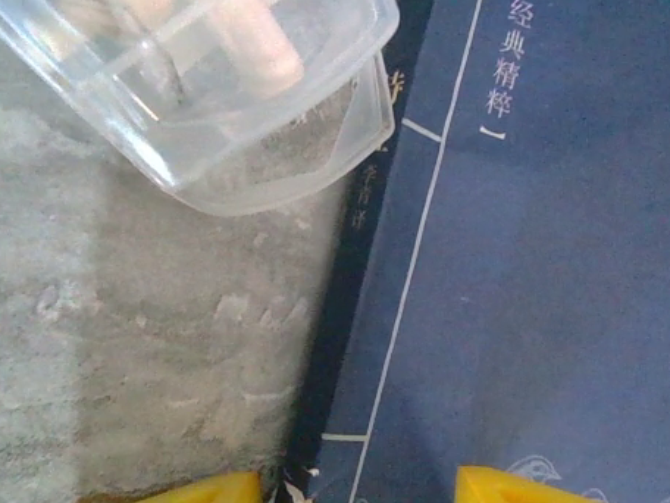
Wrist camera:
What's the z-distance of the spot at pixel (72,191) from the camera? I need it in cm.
about 7.5 cm
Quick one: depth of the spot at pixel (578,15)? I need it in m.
about 0.112 m
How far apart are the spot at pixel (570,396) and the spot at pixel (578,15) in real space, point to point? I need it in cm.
about 7.4 cm
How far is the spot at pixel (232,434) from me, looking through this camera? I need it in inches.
about 3.6 in
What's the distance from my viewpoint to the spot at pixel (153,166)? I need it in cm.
about 7.5 cm
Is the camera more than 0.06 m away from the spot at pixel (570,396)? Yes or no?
yes
